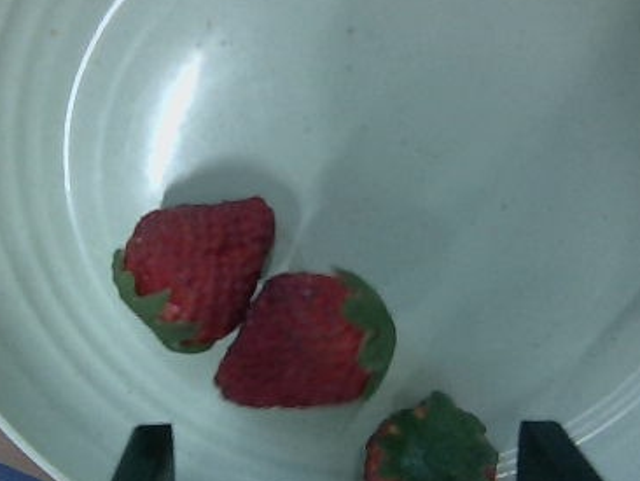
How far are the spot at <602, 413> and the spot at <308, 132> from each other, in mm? roughly 95 mm
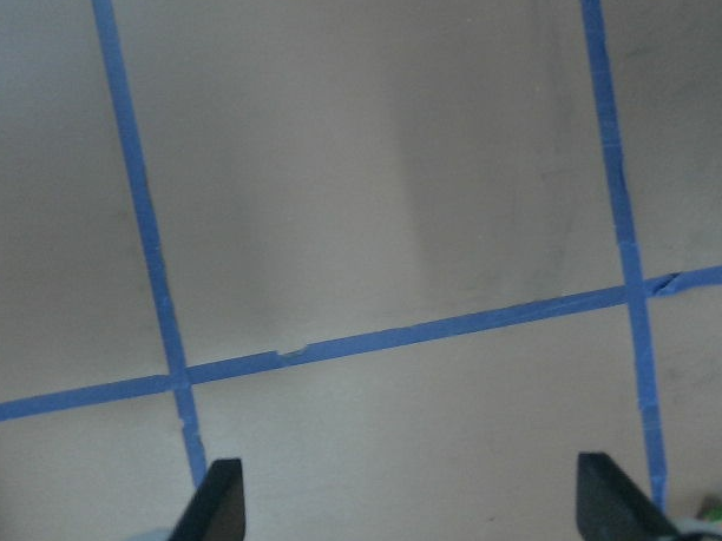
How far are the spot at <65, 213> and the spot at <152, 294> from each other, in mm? roughly 61 mm
